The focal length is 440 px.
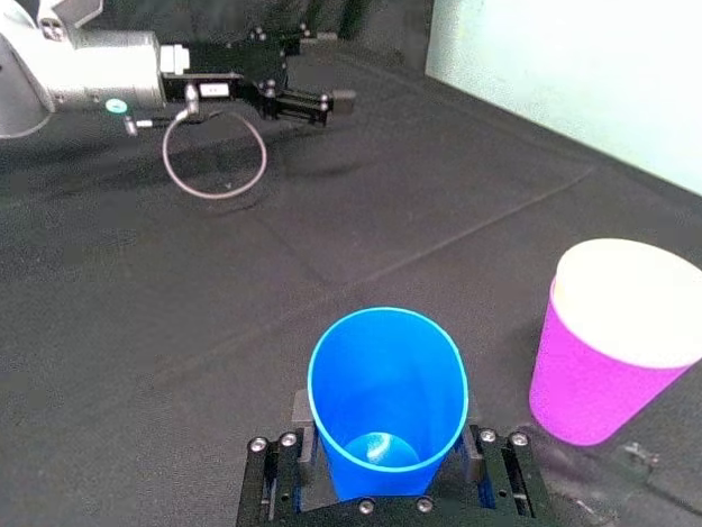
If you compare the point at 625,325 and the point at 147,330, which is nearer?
the point at 625,325

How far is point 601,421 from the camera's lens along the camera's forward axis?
20.4 cm

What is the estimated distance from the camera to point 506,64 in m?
0.853

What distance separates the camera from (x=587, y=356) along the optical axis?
0.178 meters

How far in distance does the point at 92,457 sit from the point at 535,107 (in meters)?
0.865

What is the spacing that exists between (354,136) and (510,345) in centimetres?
31.4

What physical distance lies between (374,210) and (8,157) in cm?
40.3

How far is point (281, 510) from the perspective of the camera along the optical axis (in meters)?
0.135

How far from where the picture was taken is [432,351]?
175mm

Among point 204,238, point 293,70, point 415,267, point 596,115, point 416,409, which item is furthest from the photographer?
point 596,115

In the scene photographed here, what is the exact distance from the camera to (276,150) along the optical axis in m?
0.481

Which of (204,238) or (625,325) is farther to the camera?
(204,238)

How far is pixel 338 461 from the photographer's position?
154mm

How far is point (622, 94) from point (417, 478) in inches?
29.29

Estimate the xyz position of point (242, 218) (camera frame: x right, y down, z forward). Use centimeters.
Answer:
(-9.4, -3.9, 38.6)

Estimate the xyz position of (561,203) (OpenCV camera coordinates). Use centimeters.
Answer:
(18.8, -5.3, 39.4)

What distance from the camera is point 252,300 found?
310 millimetres

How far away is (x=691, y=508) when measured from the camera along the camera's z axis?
201mm

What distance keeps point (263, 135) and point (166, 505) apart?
39.8cm

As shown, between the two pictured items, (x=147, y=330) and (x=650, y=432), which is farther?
(x=147, y=330)

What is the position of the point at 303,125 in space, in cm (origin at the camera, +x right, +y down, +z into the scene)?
(-5.6, -16.4, 52.8)

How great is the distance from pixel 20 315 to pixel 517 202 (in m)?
0.398

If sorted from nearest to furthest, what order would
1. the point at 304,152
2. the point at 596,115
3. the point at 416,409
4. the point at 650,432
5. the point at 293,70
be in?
the point at 416,409, the point at 650,432, the point at 304,152, the point at 293,70, the point at 596,115
